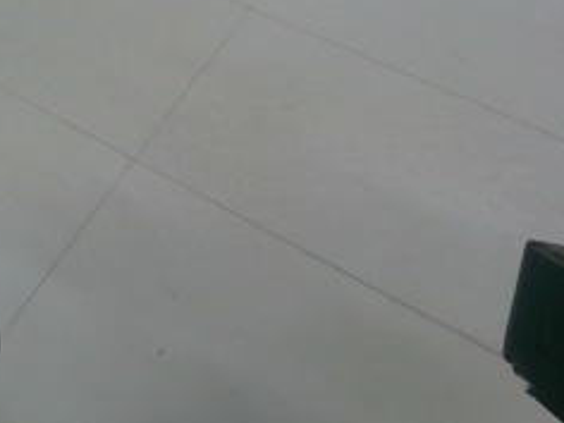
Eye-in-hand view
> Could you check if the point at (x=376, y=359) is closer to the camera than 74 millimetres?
no
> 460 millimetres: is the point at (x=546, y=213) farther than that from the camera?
no
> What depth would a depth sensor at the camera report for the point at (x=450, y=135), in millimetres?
223 millimetres
